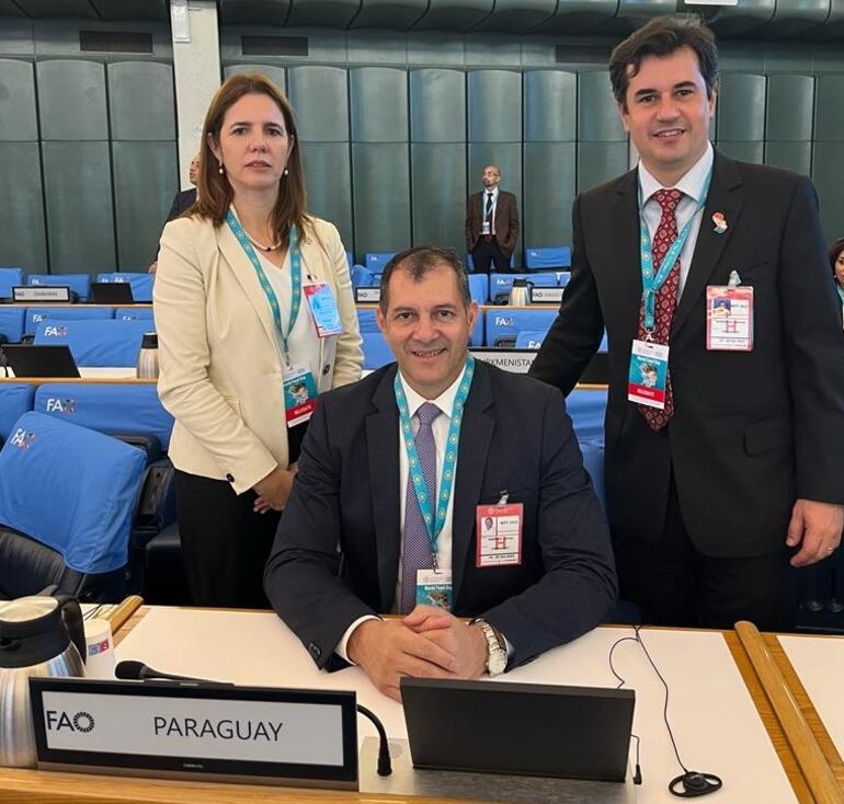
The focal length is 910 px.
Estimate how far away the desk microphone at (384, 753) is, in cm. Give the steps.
Edge pixels: (120, 661), (391, 761)
Actual span parallel to the image plane: about 38.2 cm
Span in pixels = sqrt((391 - 120)^2 + (761 - 661)^2) = 289 px
Distance from the camera = focal length * actual span / span in pixels = 910 * 38.2 / 289 = 120.3 cm
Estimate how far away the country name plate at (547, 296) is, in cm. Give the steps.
Edge pixels: (530, 295), (563, 295)
Actual span parallel to the image plane: about 23.3 cm
Span in pixels = 563 - 530 = 33 px
Distance from the camera = focal length * actual span / span in pixels = 910 * 23.3 / 33 = 642.5 cm
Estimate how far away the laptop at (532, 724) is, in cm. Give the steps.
Edge pixels: (405, 722), (632, 735)
Actual span parallel to the image plane: about 27.1 cm
Span in pixels = sqrt((632 - 405)^2 + (735 - 722)^2) = 227 px
Distance from the camera = focal length * actual span / span in pixels = 910 * 27.1 / 227 = 108.6 cm
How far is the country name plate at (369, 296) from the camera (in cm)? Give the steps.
Edge pixels: (355, 295), (380, 295)
Actual span parallel to the image plane: about 17.8 cm
Span in pixels = 380 - 355 = 25 px
Distance from the camera = focal length * actual span / span in pixels = 910 * 17.8 / 25 = 647.9 cm
